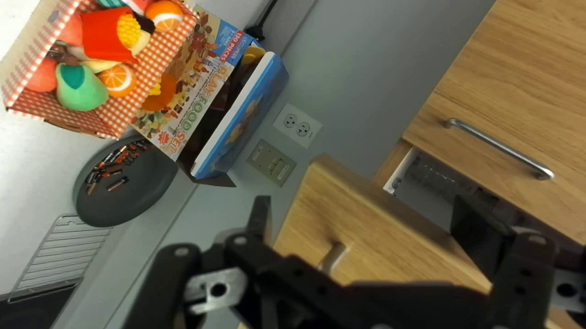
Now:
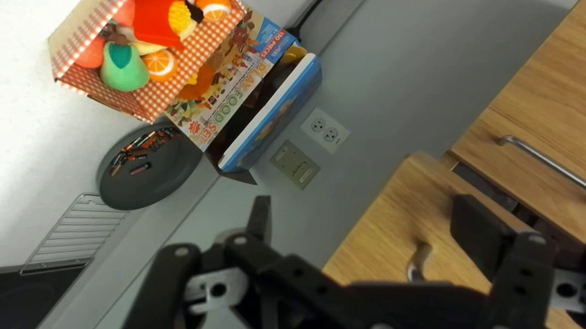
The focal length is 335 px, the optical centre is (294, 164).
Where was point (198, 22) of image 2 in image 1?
[151, 32]
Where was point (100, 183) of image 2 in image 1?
[77, 203]
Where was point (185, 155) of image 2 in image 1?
[162, 165]
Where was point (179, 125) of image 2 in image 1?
[148, 137]
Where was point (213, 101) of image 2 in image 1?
[179, 110]
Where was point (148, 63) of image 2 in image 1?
[104, 80]
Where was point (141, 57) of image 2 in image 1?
[96, 75]
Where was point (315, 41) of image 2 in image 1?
[279, 37]
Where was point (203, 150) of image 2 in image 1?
[174, 159]
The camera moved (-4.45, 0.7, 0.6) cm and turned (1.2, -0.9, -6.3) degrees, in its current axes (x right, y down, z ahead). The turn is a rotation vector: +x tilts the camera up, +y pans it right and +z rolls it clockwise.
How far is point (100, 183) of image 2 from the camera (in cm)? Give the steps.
In image 1: (77, 203)
Lens distortion: small
With the camera's turn undone = (77, 203) rotated by (-1.2, 0.9, 6.3) degrees = (81, 186)
Shift in x = 81 - 100 = -19 px
Pixels from centre = 81 - 294 = -213 px
Depth = (focal length * move right - pixels from centre * move ahead) / shift = (335 * (-4.45) - (-213) * 0.6) / (-19) = (-1490.75 - (-127.8)) / (-19) = -1362.95 / (-19) = 71.7 cm
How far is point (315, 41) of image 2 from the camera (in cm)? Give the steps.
In image 1: (279, 37)
Lens distortion: small
With the camera's turn undone = (279, 37) rotated by (-1.2, 0.9, 6.3) degrees = (298, 44)
Shift in x = 298 - 315 = -17 px
Pixels from centre = 298 - 294 = 4 px
Depth = (focal length * move right - pixels from centre * move ahead) / shift = (335 * (-4.45) - 4 * 0.6) / (-17) = (-1490.75 - 2.4) / (-17) = -1493.15 / (-17) = 87.8 cm
